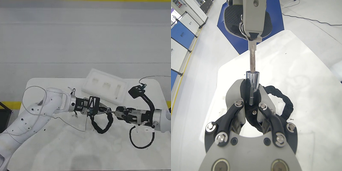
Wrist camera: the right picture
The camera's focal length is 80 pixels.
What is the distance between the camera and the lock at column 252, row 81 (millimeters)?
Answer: 107 mm
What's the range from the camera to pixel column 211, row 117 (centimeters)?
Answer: 40.5 cm
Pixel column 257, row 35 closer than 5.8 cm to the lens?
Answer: No
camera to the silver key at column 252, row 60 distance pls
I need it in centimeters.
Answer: 10.0 cm
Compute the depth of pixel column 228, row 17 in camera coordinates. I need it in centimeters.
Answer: 8.3 cm
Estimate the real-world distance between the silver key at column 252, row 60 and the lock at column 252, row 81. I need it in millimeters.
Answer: 28 mm
